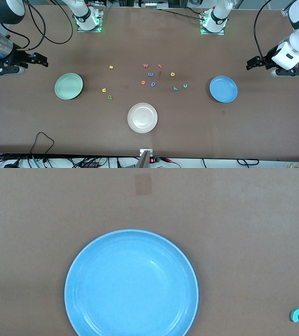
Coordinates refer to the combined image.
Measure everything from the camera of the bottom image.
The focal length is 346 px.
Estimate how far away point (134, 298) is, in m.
0.531
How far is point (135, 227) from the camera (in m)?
0.519
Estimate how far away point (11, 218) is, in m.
0.515
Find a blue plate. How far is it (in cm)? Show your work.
Pixel: (133, 295)
Opposite edges: (64, 295), (198, 295)
Span in pixels = 198 - 64 = 134 px
Real span ≈ 19.9 cm
Distance = focal length × real span / span in pixels = 346 × 19.9 / 134 = 51.4 cm
